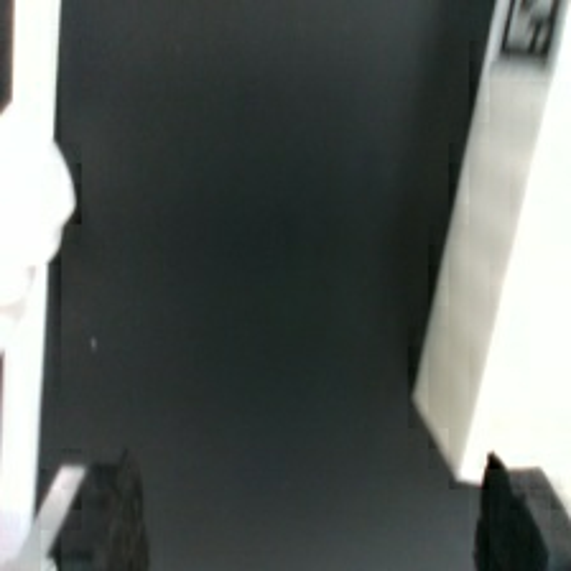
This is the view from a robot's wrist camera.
Point <299, 546> sits deeper in the scene than point <166, 353>, by 1.0 inches.
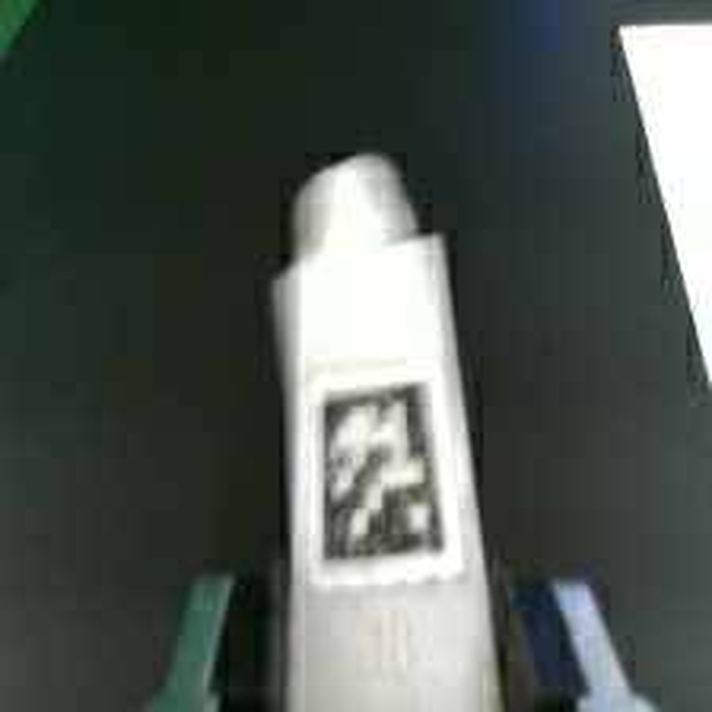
Point <551, 49> sits deeper in the scene than point <217, 297>, by 1.3 inches.
